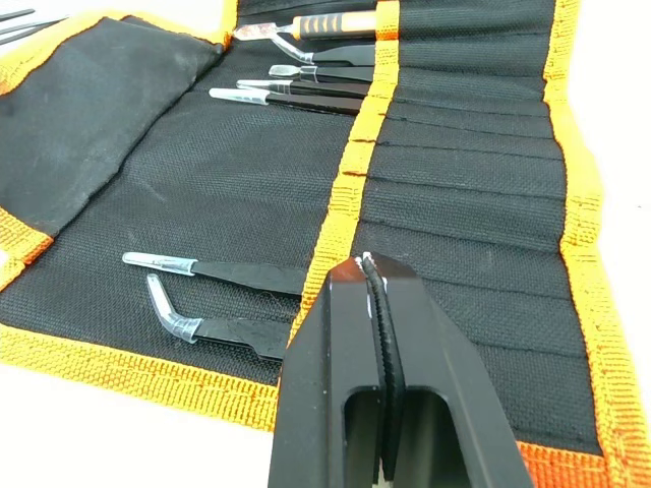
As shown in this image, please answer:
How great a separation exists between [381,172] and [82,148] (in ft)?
0.364

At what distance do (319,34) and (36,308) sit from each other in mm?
160

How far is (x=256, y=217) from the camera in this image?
12.3 centimetres

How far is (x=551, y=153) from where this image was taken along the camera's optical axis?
0.418 ft

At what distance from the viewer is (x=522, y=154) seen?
0.420 ft

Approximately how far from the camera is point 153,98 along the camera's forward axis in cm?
17.2

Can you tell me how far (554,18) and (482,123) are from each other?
0.065m

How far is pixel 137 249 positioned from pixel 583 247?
126 millimetres

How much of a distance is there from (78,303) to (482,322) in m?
0.105

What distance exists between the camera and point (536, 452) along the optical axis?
0.259 feet

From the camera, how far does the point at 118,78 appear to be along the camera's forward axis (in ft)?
0.552

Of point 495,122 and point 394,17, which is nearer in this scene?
point 495,122

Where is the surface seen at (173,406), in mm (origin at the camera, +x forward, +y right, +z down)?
(90, -34, 37)

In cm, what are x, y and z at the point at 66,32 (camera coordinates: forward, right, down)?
(16.4, -10.7, -8.7)

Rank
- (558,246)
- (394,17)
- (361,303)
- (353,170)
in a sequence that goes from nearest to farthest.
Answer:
(361,303), (558,246), (353,170), (394,17)

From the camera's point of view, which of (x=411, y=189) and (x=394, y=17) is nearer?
(x=411, y=189)

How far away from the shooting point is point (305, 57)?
0.619ft

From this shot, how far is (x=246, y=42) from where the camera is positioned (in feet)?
0.673

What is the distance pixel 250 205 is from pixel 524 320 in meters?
0.083

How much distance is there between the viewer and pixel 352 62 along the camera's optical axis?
183 millimetres

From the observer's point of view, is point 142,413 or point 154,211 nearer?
point 142,413

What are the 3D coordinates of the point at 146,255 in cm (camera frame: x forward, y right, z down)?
(11.7, -5.2, 0.4)

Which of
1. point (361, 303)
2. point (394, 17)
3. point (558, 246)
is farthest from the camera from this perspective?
point (394, 17)
